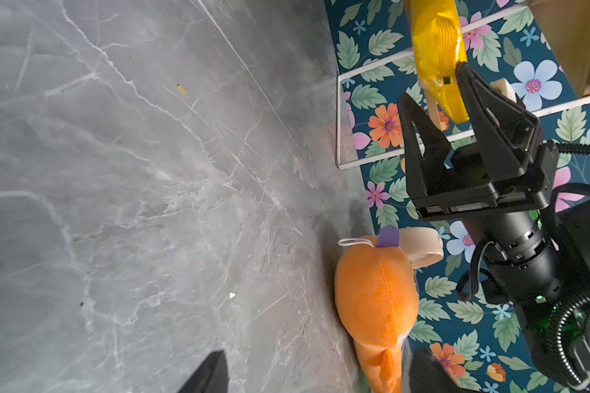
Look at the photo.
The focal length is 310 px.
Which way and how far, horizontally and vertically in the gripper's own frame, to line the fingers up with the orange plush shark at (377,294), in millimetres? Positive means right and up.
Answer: [59, -152]
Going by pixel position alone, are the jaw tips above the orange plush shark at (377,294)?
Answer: no
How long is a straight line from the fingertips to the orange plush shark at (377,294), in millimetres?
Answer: 247
